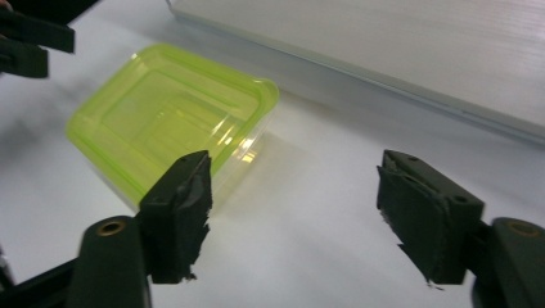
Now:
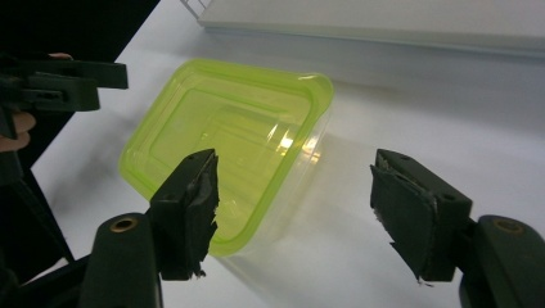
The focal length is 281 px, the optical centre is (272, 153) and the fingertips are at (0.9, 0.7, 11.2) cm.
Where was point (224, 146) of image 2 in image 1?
[175, 129]
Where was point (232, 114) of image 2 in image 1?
[187, 101]
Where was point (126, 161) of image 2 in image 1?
[75, 124]
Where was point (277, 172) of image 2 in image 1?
[218, 158]
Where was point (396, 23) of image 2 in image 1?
[339, 55]
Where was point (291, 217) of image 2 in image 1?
[226, 198]
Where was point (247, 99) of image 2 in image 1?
[204, 89]
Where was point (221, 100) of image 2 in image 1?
[180, 86]
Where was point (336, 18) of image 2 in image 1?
[292, 38]
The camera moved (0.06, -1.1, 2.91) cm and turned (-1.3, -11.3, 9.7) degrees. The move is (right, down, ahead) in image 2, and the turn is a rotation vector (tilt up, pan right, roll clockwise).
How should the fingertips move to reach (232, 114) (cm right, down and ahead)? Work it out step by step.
Same point in image 1: (187, 101)
Lens distortion: small
Corrected for the turn = (187, 101) rotated by (1.3, 11.3, -9.7) degrees = (237, 107)
Disparity in y = 107 − 114 = -7 px, too small to triangulate
Depth ≈ 21.3 cm
Right of the camera = (x − centre x) × depth ÷ focal length = (232 − 272) × 21.3 ÷ 281 = -3.0 cm
Down from the camera = (y − centre y) × depth ÷ focal length = (114 − 153) × 21.3 ÷ 281 = -3.0 cm
From the fingertips = (right, down, depth) − fingertips = (-3.0, -3.0, 21.3) − (0.9, 0.7, 11.2) = (-3.9, -3.7, 10.1) cm
Is that point where the fingertips would close? no
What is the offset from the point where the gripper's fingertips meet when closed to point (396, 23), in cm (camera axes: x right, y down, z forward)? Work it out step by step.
Same point in image 1: (339, 55)
Lens distortion: small, but the parallax is too slight for a reliable depth
Depth ≈ 19.1 cm
Right of the camera ≈ 8.6 cm
Down from the camera ≈ -9.0 cm
From the fingertips = (right, down, depth) − fingertips = (8.6, -9.0, 19.1) − (0.9, 0.7, 11.2) = (7.7, -9.7, 7.9) cm
Is that point where the fingertips would close? no
